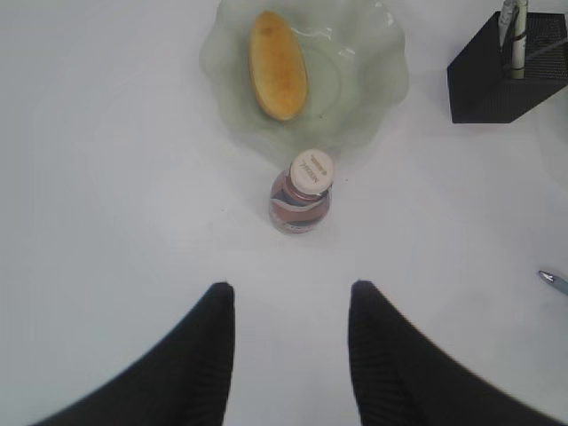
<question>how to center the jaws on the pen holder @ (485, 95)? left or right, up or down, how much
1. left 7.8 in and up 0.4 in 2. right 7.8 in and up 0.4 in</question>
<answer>2. right 7.8 in and up 0.4 in</answer>
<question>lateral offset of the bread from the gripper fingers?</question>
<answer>left 0.4 in</answer>
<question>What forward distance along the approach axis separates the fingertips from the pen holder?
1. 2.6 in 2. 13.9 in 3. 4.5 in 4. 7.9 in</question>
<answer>2. 13.9 in</answer>
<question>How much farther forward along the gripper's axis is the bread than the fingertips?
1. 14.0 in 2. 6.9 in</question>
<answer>1. 14.0 in</answer>
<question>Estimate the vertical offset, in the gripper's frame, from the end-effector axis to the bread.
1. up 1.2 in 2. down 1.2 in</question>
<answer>1. up 1.2 in</answer>
